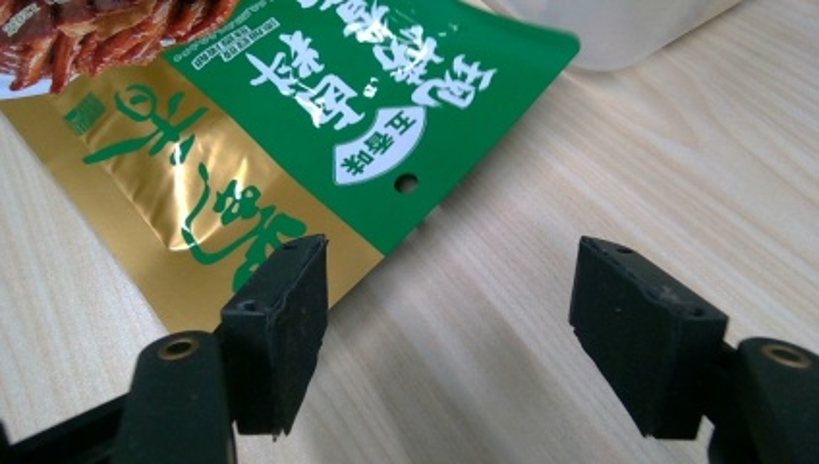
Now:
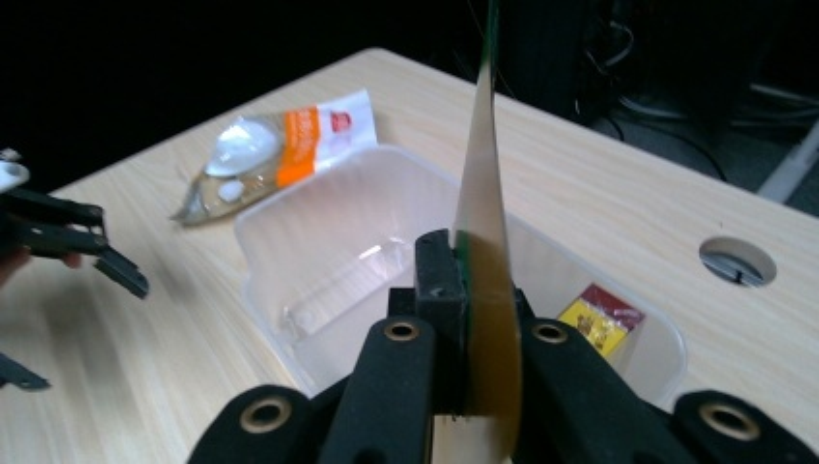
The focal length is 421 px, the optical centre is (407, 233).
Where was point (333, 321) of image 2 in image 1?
out of view
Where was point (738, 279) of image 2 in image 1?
out of view
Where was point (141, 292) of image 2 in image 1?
out of view
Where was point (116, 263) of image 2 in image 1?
moved
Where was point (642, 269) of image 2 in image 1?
out of view
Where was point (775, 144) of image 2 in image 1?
out of view
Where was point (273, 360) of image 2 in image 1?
out of view
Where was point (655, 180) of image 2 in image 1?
out of view
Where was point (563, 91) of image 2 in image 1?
out of view
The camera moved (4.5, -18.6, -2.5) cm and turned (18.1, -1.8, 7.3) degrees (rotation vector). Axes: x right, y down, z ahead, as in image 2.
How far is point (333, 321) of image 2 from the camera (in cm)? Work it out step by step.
In image 1: out of view, so can't triangulate
Depth: about 31.4 cm
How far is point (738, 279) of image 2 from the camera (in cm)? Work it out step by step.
In image 1: out of view, so can't triangulate
Depth: about 31.1 cm
